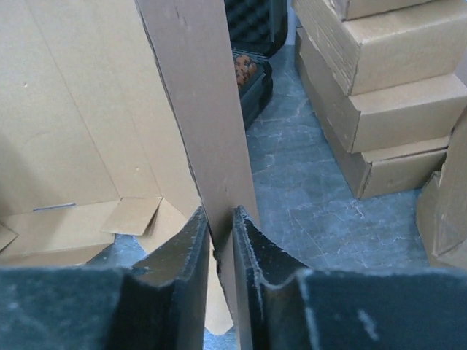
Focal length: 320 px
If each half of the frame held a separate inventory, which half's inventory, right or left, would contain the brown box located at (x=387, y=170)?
Right

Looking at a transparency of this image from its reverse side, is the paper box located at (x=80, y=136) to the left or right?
Right

